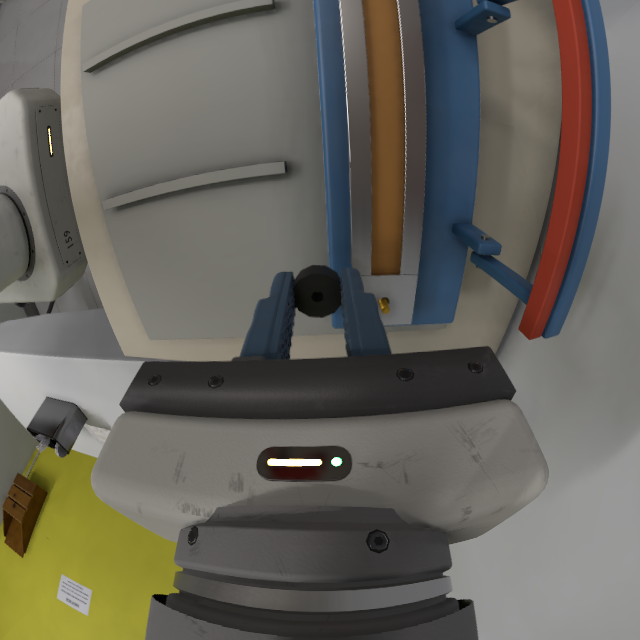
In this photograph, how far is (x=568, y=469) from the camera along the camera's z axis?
178 mm

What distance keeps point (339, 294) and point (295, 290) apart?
0.077 ft

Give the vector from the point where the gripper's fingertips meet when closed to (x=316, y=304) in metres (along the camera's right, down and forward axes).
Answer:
(-0.001, 0.012, -0.006)

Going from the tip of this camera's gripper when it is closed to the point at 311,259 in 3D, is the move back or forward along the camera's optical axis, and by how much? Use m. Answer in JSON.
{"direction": "forward", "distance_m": 0.096}

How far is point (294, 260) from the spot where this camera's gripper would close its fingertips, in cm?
10.6

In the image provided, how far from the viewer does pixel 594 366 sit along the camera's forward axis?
0.560 ft

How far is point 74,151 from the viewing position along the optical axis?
185 mm

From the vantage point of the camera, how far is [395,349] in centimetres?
33.2

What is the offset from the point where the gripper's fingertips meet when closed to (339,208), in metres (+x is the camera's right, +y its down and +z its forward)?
(0.014, -0.055, 0.019)

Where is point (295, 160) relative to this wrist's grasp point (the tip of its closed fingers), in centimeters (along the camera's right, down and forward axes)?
(-1.9, -11.0, 4.5)

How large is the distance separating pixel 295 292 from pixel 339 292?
2.3cm

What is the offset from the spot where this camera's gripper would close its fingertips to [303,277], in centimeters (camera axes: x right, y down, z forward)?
(-0.7, -0.2, -1.6)

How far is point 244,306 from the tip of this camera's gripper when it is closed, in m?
0.148

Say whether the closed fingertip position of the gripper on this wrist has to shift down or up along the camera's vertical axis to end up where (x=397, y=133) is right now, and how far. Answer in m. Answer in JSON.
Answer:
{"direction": "up", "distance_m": 0.088}

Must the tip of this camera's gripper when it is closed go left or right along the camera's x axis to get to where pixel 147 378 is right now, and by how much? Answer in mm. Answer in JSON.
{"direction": "left", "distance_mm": 51}

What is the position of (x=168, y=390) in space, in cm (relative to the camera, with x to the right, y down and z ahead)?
(-4.2, 2.0, 7.1)

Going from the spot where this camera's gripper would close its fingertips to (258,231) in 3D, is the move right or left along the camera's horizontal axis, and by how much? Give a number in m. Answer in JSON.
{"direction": "left", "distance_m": 0.054}

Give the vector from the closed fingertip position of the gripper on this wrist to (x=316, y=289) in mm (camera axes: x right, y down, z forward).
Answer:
(-1, 4, -12)

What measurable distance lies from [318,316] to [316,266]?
2.8cm

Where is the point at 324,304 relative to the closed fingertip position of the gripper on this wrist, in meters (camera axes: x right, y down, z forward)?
(0.004, 0.012, -0.007)
